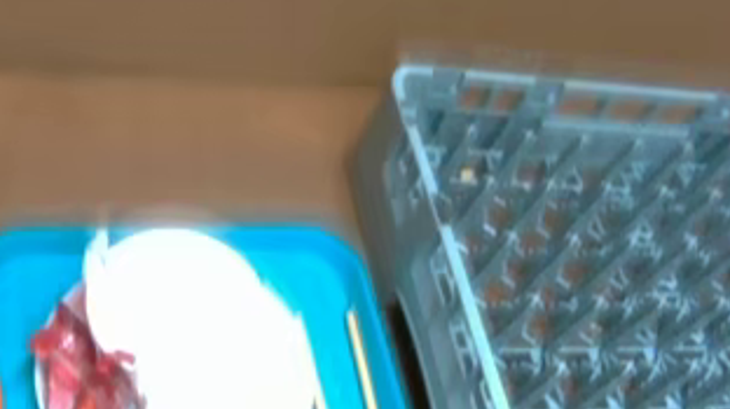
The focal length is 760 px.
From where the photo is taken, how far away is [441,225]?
1.784 feet

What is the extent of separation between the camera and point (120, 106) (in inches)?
25.54

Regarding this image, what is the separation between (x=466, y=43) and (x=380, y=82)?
90mm

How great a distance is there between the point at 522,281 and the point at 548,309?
30mm

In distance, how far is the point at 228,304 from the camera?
1.657 ft

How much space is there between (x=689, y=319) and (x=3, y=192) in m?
0.569

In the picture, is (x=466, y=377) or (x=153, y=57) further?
(x=153, y=57)

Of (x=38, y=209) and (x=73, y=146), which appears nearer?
(x=38, y=209)

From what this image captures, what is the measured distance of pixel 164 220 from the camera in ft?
1.930

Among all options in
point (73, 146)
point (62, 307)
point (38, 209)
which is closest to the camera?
point (62, 307)

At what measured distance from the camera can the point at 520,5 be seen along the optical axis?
0.745 metres

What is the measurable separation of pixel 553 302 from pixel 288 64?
318mm

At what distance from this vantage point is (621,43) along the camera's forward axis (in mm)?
829

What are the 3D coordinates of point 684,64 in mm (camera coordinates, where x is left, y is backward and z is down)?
(-337, -884, -149)

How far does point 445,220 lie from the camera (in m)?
0.545

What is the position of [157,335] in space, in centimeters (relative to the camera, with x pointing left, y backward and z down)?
(13.5, -47.9, 8.5)

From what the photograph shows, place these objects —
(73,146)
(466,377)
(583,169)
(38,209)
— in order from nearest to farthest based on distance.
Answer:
1. (466,377)
2. (38,209)
3. (73,146)
4. (583,169)

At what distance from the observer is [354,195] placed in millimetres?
671

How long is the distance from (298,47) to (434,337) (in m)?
0.312

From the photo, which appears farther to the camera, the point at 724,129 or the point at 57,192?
the point at 724,129

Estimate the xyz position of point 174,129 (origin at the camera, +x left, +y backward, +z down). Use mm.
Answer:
(167, -652, -65)

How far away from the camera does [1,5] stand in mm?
586

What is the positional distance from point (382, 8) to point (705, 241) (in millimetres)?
367
